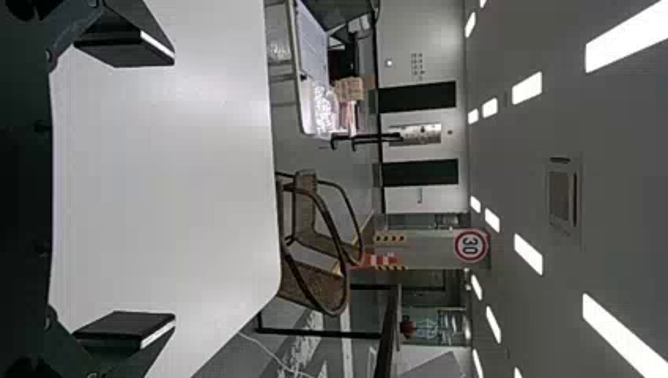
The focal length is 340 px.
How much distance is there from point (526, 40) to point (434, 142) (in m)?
4.373

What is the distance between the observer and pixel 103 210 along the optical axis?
11.49 inches

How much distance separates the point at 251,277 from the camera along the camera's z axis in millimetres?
537

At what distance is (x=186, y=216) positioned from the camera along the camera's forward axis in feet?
1.307

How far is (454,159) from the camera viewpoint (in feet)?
29.546

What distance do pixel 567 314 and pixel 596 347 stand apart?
0.579 meters

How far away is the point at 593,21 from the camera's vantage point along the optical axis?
3.094 metres

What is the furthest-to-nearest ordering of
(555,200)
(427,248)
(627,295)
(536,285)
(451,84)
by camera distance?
(451,84) > (427,248) > (536,285) > (555,200) > (627,295)

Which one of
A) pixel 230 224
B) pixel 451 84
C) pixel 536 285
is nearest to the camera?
pixel 230 224

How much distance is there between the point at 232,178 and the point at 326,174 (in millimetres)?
3883

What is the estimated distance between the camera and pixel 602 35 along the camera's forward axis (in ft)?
9.467

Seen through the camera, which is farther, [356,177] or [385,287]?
[356,177]

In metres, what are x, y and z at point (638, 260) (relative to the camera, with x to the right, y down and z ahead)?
(2.272, 0.554, 2.569)

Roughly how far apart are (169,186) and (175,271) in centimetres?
9.4

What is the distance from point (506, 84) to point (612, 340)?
4.115m

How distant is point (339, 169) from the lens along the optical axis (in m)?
5.125

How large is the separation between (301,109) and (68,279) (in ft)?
3.077

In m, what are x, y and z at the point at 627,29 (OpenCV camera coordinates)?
(2.196, -1.206, 2.583)

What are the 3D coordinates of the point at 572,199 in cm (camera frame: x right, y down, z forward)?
(245.1, 12.2, 355.7)

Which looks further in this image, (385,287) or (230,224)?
(385,287)

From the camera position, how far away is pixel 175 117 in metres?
0.389

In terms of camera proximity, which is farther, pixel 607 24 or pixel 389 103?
pixel 389 103

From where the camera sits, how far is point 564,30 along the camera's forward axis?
11.860 feet
